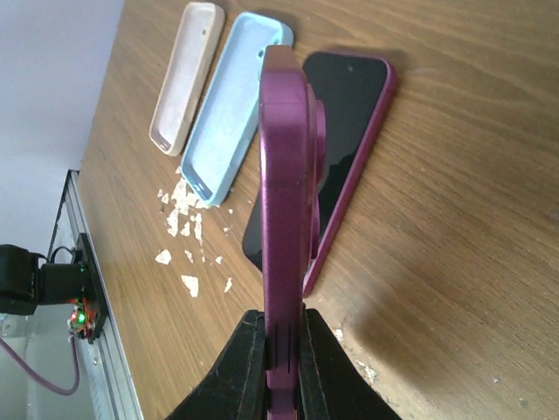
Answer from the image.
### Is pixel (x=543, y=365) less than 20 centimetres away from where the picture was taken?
Yep

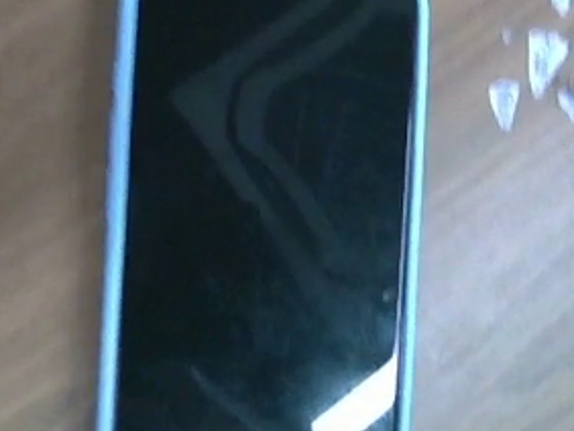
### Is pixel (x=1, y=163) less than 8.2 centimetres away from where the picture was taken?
Nope

